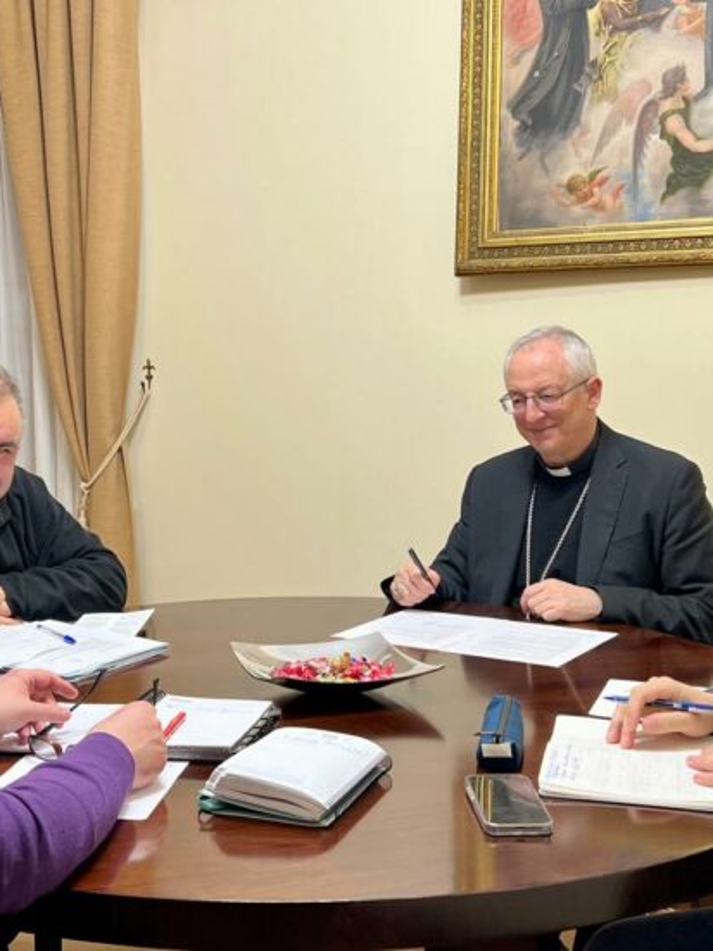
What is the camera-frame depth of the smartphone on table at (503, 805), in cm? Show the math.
Opposite edges: (469, 805), (546, 805)
Real size across the line of sight: about 8.0 cm
Apparent size = 546 - 469 = 77 px
Focal length: about 1180 px
Distance = focal length * real size / apparent size = 1180 * 8.0 / 77 = 122.6 cm
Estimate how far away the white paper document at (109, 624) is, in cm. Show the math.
Opposite edges: (74, 625), (150, 619)
Real size across the line of sight: about 14.4 cm
Apparent size = sqrt((150 - 74)^2 + (625 - 619)^2) = 76 px
Distance = focal length * real size / apparent size = 1180 * 14.4 / 76 = 223.6 cm
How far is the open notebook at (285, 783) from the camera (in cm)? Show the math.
Opposite edges: (201, 807), (391, 759)
Real size across the line of sight: about 20.4 cm
Apparent size = sqrt((391 - 201)^2 + (807 - 759)^2) = 196 px
Distance = focal length * real size / apparent size = 1180 * 20.4 / 196 = 122.8 cm
